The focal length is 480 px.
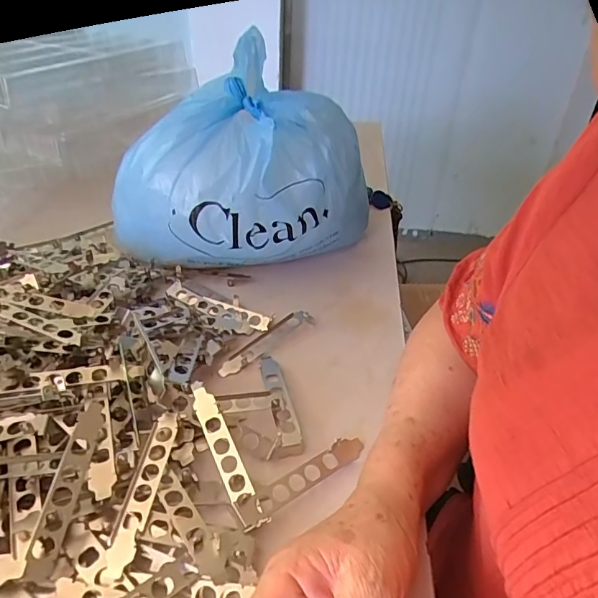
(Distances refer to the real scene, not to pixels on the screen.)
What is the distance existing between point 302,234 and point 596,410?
1.261 ft

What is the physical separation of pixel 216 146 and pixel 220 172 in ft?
0.123

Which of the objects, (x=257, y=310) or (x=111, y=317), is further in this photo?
(x=257, y=310)

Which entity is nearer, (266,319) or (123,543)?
(123,543)

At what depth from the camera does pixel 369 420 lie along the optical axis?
0.430 m

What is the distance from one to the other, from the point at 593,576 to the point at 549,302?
0.413 feet

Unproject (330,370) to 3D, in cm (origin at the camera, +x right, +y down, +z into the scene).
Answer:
(3.2, 7.2, 48.8)

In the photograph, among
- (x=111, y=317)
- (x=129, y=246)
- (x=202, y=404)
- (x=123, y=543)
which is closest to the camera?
(x=123, y=543)

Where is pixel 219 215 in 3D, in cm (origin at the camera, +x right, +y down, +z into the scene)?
(-8.5, -8.9, 52.1)

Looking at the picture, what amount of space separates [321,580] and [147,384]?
22.4cm

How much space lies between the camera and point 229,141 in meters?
0.524

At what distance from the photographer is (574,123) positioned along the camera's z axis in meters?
1.831

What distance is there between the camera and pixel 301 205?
529 mm

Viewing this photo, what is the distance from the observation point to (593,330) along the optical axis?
22.5 cm

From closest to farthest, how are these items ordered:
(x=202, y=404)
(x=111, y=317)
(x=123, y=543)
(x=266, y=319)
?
(x=123, y=543) → (x=202, y=404) → (x=111, y=317) → (x=266, y=319)

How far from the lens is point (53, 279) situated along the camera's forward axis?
50.6cm

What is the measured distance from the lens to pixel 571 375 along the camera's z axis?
0.223 metres

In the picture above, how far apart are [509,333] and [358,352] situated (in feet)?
0.802

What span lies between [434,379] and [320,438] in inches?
4.25

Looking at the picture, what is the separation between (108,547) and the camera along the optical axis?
315 mm

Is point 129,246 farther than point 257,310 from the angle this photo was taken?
Yes

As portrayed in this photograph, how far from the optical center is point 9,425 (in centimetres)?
34.4

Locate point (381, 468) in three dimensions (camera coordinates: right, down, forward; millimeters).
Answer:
(54, 111, 319)
